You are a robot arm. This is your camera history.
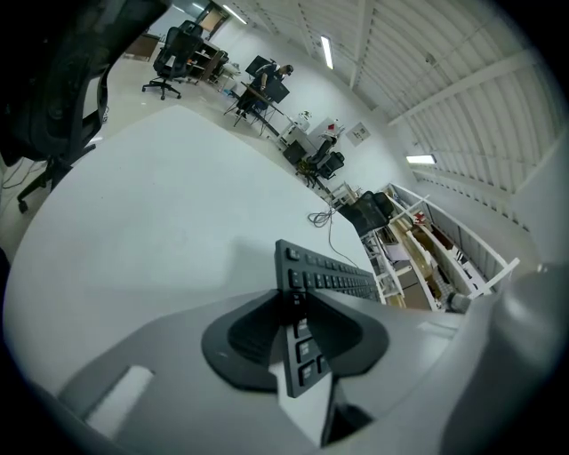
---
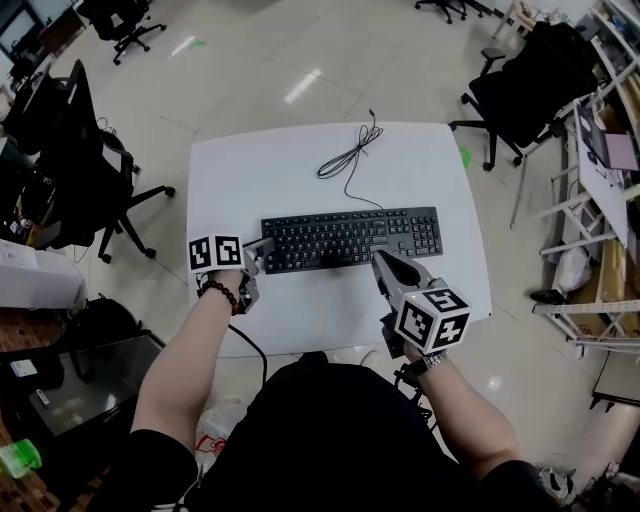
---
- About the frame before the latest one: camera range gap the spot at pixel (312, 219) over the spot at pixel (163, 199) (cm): 20.8
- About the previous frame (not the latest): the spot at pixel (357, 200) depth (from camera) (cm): 165.9
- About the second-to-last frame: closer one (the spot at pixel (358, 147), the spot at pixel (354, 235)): spot at pixel (354, 235)
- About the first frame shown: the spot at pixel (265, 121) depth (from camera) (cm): 360.0
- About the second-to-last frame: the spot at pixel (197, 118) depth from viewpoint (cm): 20.0
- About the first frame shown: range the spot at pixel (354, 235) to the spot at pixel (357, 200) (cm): 135.2
